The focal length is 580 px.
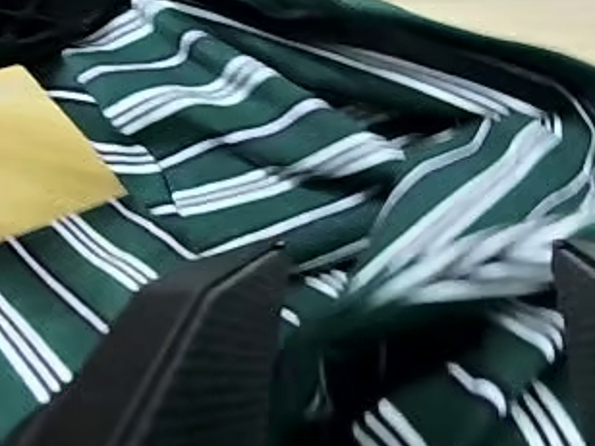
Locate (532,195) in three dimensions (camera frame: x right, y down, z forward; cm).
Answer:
(5.9, -0.7, 14.0)

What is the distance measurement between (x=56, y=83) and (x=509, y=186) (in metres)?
0.141

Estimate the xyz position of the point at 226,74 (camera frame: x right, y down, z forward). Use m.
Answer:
(-0.021, -0.045, 0.186)

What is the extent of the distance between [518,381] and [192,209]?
0.108 meters

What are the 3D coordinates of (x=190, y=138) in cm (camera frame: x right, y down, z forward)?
(-3.2, -2.6, 18.9)

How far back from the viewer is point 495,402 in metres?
0.123

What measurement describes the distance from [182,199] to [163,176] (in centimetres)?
1.0

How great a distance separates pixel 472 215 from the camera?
13.6cm

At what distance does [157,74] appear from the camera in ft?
0.625

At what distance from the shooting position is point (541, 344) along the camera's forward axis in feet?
0.411

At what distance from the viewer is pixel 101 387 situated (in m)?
0.067

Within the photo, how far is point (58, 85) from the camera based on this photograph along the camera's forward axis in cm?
19.9

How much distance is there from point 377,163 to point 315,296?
4.1cm

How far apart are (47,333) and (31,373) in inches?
0.67

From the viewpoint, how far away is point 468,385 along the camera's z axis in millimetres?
126

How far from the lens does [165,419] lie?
65mm

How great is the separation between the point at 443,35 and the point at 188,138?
83 mm

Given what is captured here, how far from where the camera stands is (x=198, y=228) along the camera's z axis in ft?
0.607
